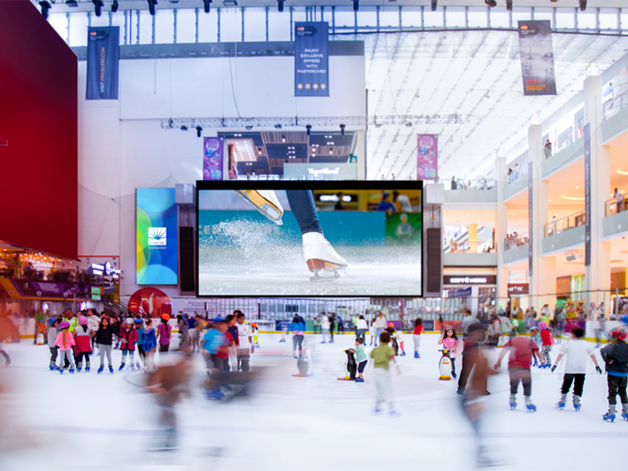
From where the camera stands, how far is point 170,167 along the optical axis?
31141 mm

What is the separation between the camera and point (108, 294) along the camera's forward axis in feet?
94.4

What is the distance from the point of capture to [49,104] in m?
23.2

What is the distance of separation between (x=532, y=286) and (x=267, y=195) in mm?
15584

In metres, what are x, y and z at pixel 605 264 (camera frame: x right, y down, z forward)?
(11.95, 1.19, 21.48)

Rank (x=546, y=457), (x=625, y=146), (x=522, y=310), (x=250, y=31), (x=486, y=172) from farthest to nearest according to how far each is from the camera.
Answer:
(x=486, y=172), (x=250, y=31), (x=522, y=310), (x=625, y=146), (x=546, y=457)

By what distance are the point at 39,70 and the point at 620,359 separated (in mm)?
23278

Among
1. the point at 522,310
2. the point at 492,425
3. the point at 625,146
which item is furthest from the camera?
the point at 522,310

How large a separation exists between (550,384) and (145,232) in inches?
936

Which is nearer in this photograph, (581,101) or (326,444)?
(326,444)

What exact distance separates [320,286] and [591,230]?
1194cm

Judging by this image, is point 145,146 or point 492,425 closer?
point 492,425

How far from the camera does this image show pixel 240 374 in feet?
23.0

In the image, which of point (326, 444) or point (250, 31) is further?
point (250, 31)

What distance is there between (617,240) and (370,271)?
10.8m

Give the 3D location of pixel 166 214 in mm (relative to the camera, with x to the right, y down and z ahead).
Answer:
(-8349, -1198, 29688)

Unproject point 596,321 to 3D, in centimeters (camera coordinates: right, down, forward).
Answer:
(963, 292, 1789)

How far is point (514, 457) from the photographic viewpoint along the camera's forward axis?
19.2 feet

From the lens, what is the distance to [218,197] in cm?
2500

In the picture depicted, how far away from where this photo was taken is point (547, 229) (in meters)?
27.9

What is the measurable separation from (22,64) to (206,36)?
12.8m

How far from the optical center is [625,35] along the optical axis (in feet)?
74.7

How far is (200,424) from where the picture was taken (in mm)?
7195
